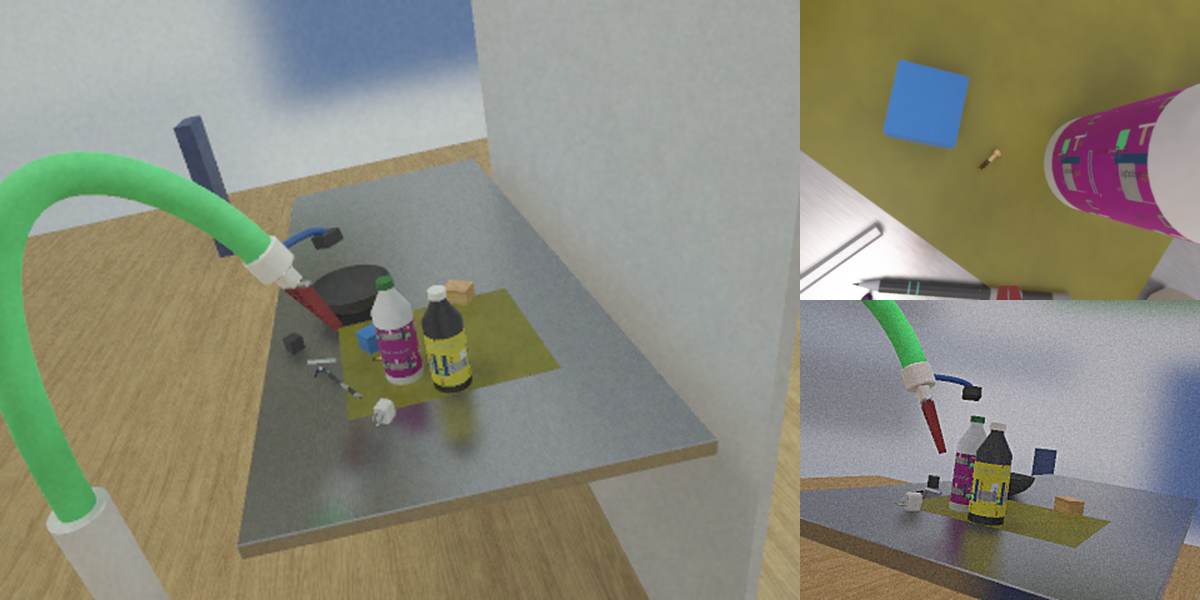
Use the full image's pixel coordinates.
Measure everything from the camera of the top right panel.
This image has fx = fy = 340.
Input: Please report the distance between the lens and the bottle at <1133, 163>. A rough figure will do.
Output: about 146mm
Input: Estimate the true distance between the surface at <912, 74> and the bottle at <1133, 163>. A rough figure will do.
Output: about 126mm
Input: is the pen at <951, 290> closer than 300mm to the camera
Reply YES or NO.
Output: YES
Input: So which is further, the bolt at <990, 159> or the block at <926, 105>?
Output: the bolt
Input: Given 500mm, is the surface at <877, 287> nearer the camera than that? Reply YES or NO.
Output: YES
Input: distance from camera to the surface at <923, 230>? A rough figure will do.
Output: about 228mm
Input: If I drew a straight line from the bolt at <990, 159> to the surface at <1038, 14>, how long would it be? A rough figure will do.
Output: about 113mm
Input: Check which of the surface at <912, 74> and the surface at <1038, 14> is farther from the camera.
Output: the surface at <1038, 14>
